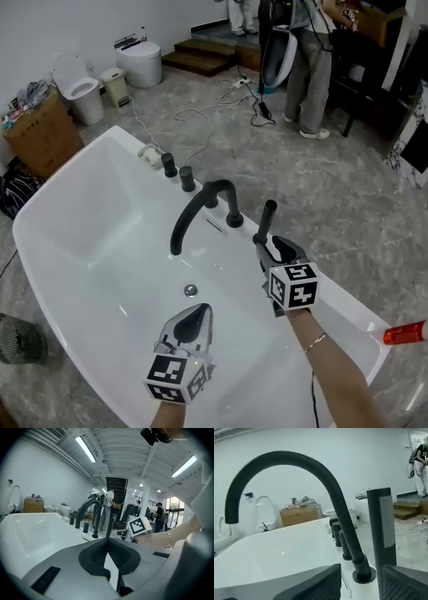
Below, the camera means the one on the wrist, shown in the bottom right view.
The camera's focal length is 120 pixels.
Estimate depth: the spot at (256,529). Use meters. Around 2.465m.
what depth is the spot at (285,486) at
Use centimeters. Around 313.0cm.
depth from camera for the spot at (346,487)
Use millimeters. Around 3280mm.
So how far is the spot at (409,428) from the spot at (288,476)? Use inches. Around 184.8in.
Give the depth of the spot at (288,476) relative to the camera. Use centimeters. Around 310.1cm.
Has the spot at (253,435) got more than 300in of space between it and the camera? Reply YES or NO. NO.
